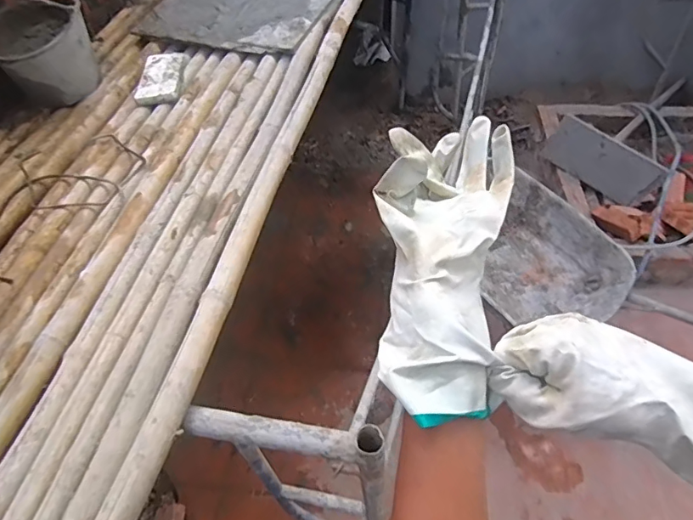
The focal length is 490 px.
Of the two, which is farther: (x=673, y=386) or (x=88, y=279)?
(x=88, y=279)

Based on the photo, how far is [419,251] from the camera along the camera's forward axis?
0.385m

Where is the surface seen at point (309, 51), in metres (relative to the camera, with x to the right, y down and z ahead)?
(-0.102, -0.573, 1.314)

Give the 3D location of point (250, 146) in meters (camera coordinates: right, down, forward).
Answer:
(-0.215, -0.256, 1.083)

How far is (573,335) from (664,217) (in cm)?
230.9

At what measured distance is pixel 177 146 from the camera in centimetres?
108.6

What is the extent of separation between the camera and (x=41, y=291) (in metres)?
0.864

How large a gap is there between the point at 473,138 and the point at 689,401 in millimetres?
273

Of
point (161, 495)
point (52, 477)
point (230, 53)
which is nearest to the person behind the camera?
point (52, 477)

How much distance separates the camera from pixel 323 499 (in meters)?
1.042

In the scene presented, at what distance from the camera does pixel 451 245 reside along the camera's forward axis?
39.0 cm

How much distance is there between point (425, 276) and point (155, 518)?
5.870 ft

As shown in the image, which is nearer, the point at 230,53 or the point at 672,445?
the point at 672,445

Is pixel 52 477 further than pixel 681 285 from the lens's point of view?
No

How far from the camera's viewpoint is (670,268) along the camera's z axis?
2183 mm

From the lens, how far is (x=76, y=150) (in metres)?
1.103

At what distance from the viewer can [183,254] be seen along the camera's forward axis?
89.6cm

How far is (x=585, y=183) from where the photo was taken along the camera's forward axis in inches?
95.56

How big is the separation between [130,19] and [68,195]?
0.803 metres

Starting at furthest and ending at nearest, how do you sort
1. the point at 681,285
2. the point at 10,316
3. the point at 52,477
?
the point at 681,285
the point at 10,316
the point at 52,477

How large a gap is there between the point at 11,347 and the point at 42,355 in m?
0.056

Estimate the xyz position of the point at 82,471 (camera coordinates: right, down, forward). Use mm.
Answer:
(-364, 291, 676)

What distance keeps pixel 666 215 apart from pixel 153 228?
2.259 metres
